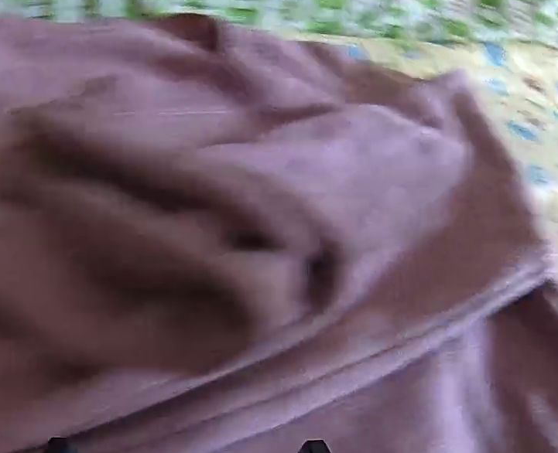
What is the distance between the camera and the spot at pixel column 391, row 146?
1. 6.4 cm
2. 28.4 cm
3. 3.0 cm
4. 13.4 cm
2. 28.4 cm

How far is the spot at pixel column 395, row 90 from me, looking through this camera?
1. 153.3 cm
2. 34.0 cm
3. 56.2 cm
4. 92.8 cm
2. 34.0 cm

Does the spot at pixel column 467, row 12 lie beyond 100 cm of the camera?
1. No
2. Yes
1. No

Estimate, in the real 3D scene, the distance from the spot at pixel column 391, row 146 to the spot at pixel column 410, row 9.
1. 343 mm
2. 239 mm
2. 239 mm

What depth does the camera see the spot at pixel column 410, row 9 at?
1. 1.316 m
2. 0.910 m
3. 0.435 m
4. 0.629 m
3. 0.435 m

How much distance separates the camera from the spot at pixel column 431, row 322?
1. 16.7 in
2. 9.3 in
2. 9.3 in

